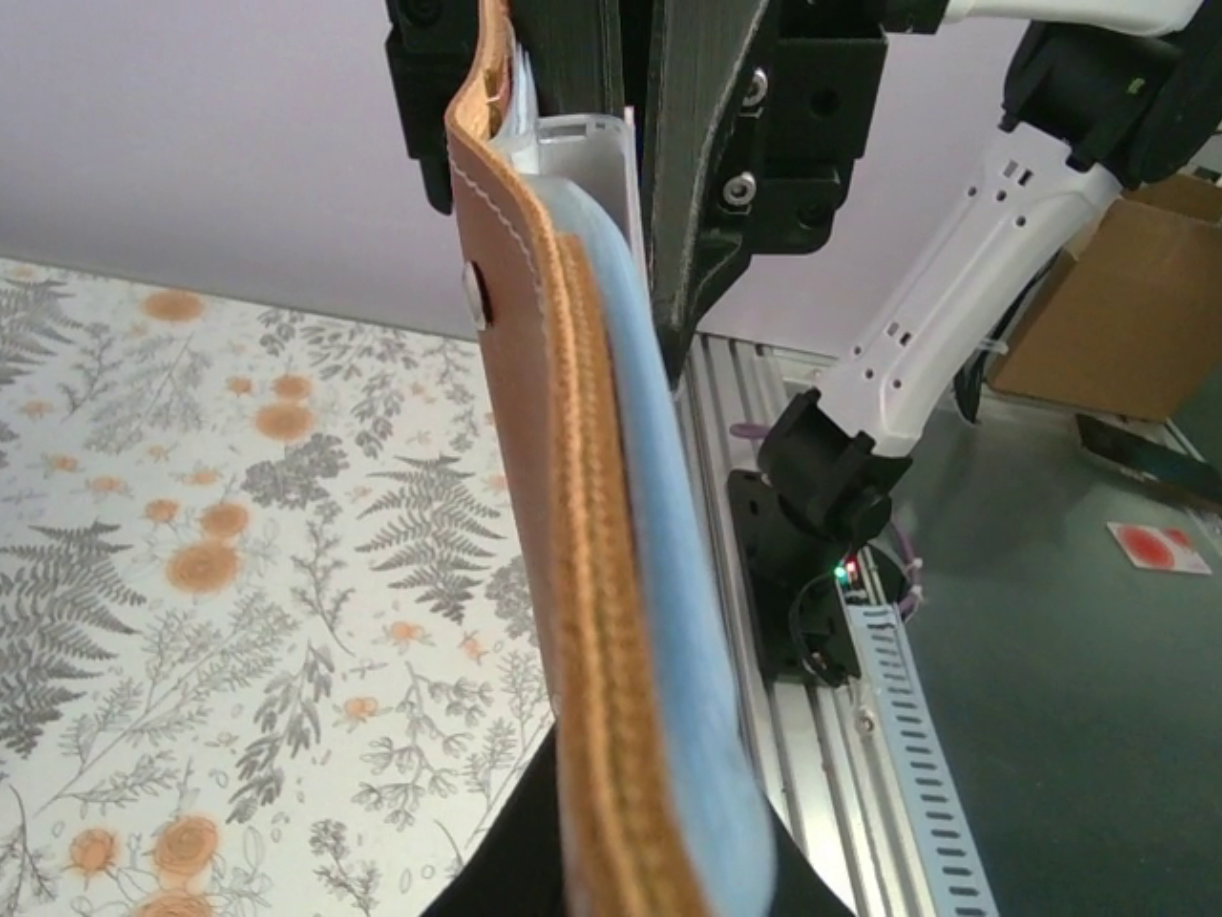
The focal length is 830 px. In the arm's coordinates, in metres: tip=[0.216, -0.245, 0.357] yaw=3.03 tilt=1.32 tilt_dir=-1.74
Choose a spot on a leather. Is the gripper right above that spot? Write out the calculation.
Leather: at (631, 877)
Spot straight below the gripper: (641, 755)
Gap right in the picture: about -0.008 m
Gap up in the picture: about -0.026 m
Picture right, in the arm's axes = (cos(yaw), sin(yaw)) = (cos(3.03), sin(3.03)) = (-0.994, 0.111)
Picture up, in the arm's axes = (-sin(yaw), cos(yaw)) = (-0.111, -0.994)
Move = gap right * picture right + gap up * picture up = -0.008 * (-0.994, 0.111) + (-0.026) * (-0.111, -0.994) = (0.011, 0.025) m
New position = tip + move = (0.216, -0.245) + (0.011, 0.025) = (0.227, -0.220) m
Distance to move = sqrt(0.011^2 + 0.025^2) = 0.027 m
Lined up (within 0.02 m)? 0.027 >= 0.02, so no
